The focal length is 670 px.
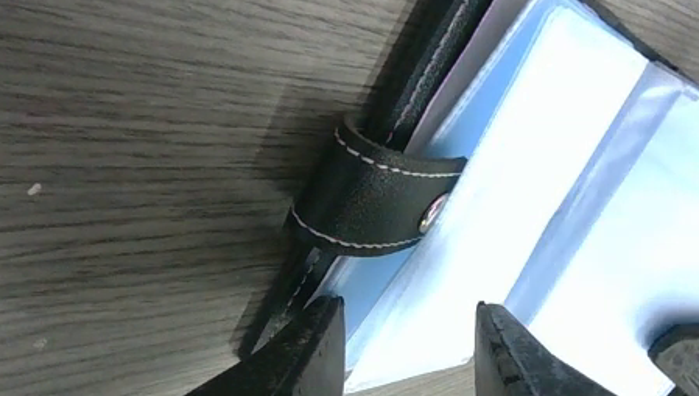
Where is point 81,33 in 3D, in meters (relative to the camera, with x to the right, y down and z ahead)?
(-0.034, -0.021, 0.090)

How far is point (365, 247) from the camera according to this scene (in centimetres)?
12.4

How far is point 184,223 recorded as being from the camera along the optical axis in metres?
0.117

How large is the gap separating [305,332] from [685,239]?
0.118 m

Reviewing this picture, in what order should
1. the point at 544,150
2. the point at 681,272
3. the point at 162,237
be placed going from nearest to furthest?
the point at 162,237 → the point at 544,150 → the point at 681,272

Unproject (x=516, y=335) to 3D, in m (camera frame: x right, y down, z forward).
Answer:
(0.029, 0.024, 0.113)

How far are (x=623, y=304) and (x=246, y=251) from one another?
0.380 feet

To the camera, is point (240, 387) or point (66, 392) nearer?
point (240, 387)

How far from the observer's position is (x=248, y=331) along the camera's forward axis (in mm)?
144

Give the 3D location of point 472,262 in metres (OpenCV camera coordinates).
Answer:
(0.030, 0.016, 0.160)

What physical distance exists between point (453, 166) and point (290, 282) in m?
0.041

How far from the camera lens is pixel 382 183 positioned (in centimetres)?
11.8

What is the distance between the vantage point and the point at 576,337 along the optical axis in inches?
7.51

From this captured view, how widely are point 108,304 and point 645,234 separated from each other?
0.449 feet

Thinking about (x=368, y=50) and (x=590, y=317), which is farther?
(x=590, y=317)

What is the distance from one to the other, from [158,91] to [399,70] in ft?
0.151

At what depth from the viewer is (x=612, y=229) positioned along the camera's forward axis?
0.582 ft

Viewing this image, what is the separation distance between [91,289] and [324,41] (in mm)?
56

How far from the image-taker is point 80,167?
100 millimetres

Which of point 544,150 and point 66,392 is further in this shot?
point 544,150

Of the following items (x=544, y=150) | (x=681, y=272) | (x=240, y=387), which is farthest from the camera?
(x=681, y=272)

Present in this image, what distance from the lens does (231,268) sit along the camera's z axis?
13.0 cm

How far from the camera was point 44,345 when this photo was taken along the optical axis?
0.114 metres
